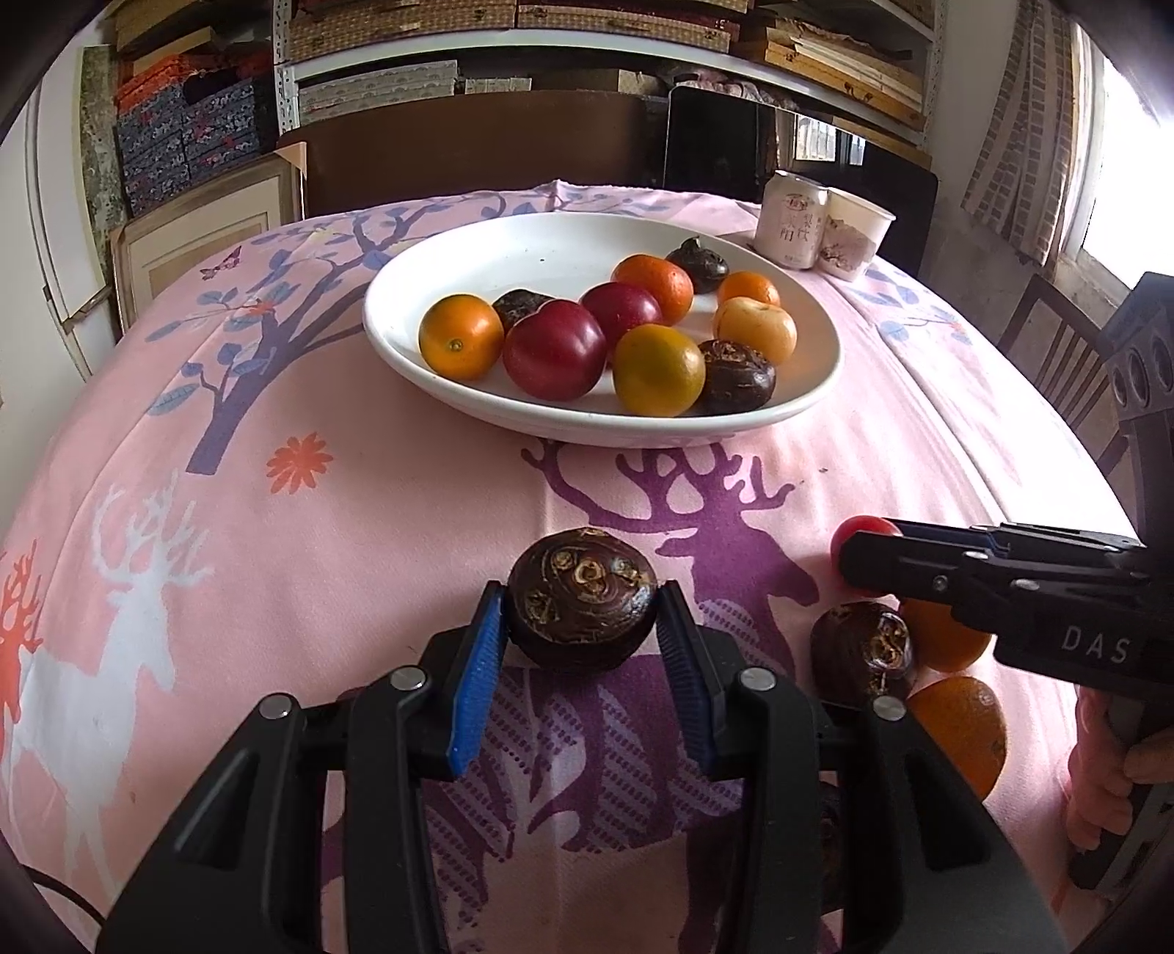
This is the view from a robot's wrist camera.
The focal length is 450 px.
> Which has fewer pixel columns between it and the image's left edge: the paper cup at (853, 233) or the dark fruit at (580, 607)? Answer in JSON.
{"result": "the dark fruit"}
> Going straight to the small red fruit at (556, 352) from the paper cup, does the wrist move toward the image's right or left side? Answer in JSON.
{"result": "left"}
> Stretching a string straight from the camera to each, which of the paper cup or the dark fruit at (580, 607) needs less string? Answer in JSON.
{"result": "the dark fruit"}
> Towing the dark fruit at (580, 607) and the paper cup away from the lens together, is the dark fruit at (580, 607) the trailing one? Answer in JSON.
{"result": "yes"}
